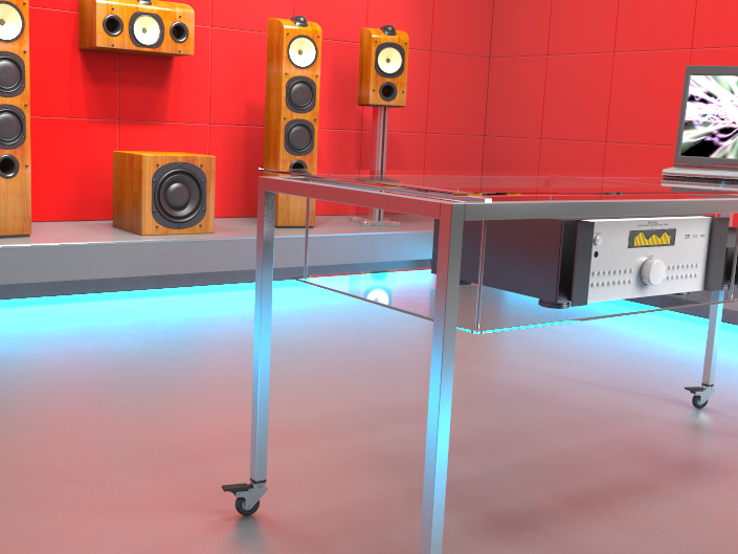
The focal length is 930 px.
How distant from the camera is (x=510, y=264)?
1669mm

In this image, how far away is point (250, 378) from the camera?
2839 mm

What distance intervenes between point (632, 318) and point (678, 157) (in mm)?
1755

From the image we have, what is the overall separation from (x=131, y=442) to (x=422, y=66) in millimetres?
3967

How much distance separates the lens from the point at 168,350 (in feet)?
10.3

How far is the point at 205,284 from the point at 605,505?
9.03 feet

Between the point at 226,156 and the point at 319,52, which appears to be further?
the point at 226,156

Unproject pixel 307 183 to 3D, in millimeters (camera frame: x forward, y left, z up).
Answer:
(1620, 108, 163)

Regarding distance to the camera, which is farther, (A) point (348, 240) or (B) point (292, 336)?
(A) point (348, 240)

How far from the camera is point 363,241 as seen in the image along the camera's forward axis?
183 inches

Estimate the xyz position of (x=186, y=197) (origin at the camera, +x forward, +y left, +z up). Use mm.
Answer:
(4232, 832, 363)

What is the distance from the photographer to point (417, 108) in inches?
226

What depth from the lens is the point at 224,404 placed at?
2.56 meters

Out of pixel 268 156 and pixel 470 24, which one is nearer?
pixel 268 156

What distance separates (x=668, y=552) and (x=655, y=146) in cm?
363

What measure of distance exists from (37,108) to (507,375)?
267 cm

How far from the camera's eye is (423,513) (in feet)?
4.63

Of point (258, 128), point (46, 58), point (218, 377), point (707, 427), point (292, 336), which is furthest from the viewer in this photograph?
point (258, 128)

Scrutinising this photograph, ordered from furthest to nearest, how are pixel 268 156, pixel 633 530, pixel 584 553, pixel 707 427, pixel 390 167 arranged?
pixel 390 167 > pixel 268 156 > pixel 707 427 > pixel 633 530 > pixel 584 553

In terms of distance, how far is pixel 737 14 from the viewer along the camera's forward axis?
4628 mm

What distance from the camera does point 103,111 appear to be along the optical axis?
4562 millimetres

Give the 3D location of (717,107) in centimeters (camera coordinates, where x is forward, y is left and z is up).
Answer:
(242, -90, 44)

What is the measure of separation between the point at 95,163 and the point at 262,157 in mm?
947
